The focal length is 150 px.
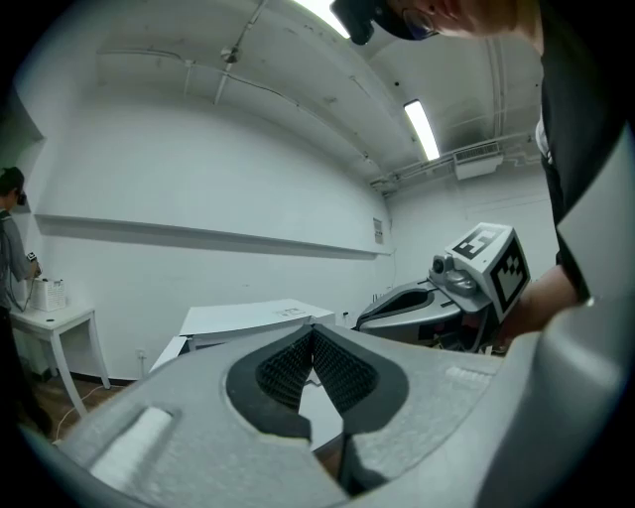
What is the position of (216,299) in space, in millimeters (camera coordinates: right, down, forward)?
(-926, 444, 1243)

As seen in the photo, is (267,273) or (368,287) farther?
(368,287)

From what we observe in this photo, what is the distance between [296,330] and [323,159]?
8.709 feet

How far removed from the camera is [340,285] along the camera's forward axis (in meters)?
2.363

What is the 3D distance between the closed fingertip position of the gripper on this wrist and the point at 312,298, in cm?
194.6

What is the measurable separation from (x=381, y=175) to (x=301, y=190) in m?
2.015

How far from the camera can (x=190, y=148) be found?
1.026m

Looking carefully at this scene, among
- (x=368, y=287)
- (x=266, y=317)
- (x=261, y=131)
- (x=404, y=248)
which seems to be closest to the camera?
(x=266, y=317)

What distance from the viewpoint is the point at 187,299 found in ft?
3.516

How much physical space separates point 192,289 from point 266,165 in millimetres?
1515

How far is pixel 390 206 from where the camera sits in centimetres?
361.1

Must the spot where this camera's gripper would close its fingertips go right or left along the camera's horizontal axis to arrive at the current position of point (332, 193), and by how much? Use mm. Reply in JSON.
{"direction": "right", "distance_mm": 275}

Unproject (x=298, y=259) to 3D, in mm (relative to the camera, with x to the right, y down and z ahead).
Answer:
(-211, 90, 1883)

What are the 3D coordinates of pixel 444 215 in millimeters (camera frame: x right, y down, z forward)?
(2829, -802, 2653)

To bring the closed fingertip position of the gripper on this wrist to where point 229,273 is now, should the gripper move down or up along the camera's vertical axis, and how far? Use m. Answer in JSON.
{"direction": "down", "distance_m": 0.153}

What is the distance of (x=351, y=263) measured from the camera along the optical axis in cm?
258.5

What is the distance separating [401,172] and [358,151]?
4.214 feet

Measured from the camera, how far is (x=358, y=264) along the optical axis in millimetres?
2725

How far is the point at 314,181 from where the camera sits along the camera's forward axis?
2023 mm

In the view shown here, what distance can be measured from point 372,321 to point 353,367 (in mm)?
89

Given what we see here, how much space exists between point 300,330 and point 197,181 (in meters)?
1.615

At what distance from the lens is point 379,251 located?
10.097 feet

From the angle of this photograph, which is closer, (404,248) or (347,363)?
(347,363)

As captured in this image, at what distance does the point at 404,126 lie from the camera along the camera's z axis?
1.753 m

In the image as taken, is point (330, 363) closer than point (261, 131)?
Yes

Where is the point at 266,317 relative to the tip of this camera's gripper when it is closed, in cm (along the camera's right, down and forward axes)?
(-15.2, 14.3, 30.6)

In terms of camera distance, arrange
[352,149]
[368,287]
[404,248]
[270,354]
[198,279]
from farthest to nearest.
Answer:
[404,248]
[368,287]
[352,149]
[198,279]
[270,354]
